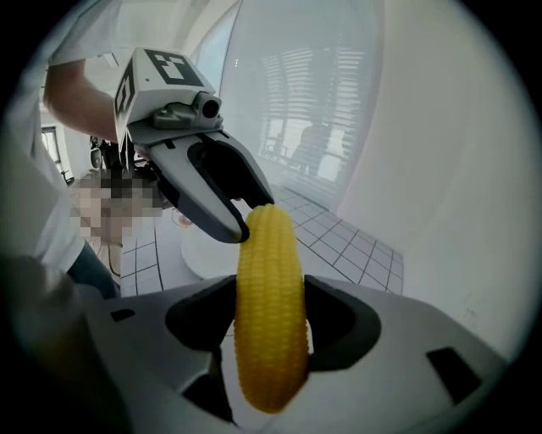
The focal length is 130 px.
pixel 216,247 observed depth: 24.5 centimeters
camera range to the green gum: green gum not found
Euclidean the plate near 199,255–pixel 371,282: 36.3 centimeters
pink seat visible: 0
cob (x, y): 271,313
